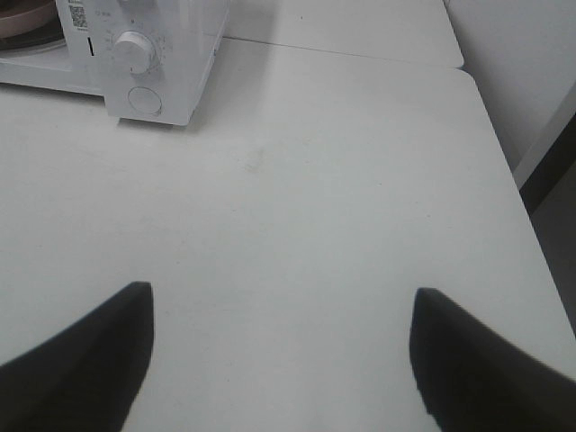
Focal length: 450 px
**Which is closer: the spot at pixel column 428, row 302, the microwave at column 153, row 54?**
spot at pixel column 428, row 302

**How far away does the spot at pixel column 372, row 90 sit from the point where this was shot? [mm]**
622

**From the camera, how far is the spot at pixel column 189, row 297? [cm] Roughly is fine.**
38

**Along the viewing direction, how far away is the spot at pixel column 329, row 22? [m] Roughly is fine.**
0.74

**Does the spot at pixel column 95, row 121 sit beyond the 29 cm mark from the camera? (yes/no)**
Yes

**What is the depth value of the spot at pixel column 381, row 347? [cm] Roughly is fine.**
37

